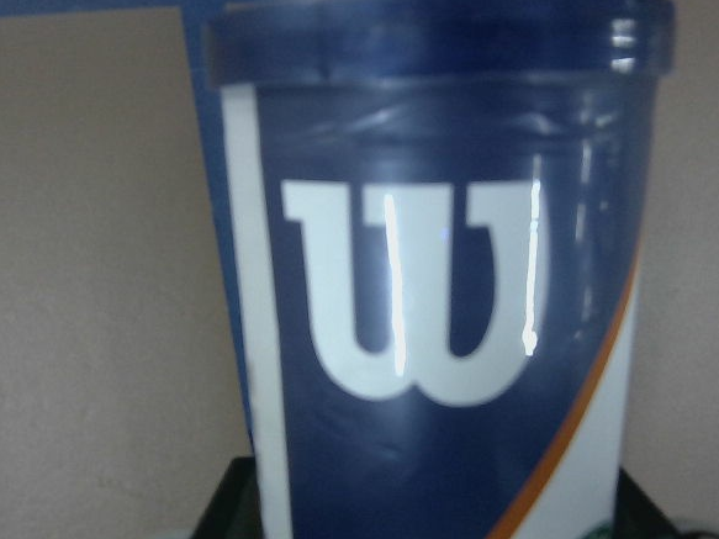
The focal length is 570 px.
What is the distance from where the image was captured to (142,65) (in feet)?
0.425

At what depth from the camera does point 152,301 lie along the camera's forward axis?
0.144 m

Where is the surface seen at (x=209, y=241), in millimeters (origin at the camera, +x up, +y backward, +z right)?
(7, -142, -37)

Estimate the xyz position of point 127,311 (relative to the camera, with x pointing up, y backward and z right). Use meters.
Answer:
(-0.010, -0.144, -0.058)

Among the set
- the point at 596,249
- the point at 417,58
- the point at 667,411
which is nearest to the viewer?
the point at 417,58

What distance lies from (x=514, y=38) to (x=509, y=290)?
0.057 meters

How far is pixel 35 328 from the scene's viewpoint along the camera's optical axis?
14.3cm

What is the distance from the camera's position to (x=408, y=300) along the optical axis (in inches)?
5.11

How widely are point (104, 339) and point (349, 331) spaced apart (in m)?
0.064

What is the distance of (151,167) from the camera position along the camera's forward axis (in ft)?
0.445

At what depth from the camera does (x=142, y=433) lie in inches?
6.06

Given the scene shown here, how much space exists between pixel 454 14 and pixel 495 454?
4.07 inches

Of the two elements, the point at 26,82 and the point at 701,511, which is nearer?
the point at 26,82

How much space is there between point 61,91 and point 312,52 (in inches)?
2.28

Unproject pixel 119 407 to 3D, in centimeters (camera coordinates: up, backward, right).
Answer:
(-3.6, -15.1, -6.3)

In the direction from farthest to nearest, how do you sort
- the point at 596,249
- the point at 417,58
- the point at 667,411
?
1. the point at 667,411
2. the point at 596,249
3. the point at 417,58

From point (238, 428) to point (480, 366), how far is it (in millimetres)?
68

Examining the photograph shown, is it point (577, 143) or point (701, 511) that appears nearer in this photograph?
point (577, 143)

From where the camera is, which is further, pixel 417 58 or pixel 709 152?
pixel 709 152

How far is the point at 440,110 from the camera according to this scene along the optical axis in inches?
4.86

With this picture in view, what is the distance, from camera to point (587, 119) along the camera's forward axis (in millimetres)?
136

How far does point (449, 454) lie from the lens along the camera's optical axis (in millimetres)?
138

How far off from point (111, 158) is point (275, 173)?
0.130 ft
